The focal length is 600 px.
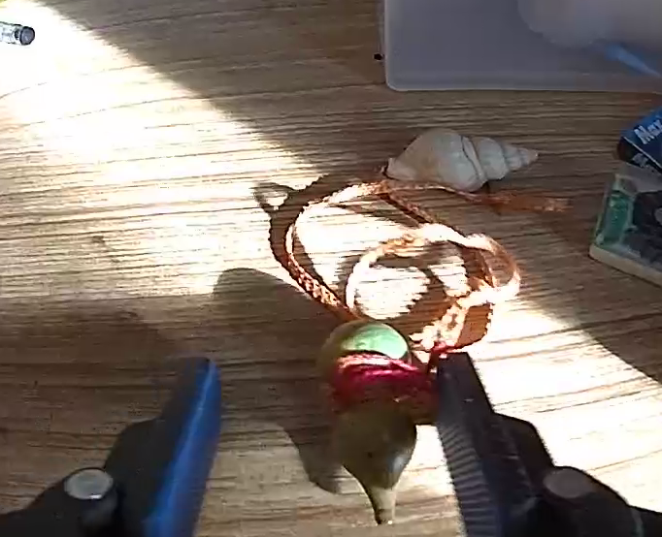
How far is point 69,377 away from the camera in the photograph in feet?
0.44

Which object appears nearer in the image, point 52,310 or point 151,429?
point 151,429

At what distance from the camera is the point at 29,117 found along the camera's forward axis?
0.620 ft

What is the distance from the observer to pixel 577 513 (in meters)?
0.07

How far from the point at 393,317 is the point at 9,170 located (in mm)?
132

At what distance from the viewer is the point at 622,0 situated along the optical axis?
154 mm

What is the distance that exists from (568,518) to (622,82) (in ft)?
0.54

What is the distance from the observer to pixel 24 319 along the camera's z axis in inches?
5.61

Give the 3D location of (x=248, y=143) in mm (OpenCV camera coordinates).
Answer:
(-25, -38, 177)

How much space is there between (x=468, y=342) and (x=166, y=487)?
81mm

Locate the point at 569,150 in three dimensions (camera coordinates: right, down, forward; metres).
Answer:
(0.074, -0.036, 0.173)

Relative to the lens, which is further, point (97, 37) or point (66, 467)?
point (97, 37)

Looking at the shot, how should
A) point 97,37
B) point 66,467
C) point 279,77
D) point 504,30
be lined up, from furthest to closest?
1. point 97,37
2. point 279,77
3. point 504,30
4. point 66,467

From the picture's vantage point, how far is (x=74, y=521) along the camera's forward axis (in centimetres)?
6.9

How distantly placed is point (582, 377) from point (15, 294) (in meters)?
0.15

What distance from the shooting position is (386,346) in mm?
118

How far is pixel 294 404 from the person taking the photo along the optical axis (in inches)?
5.12
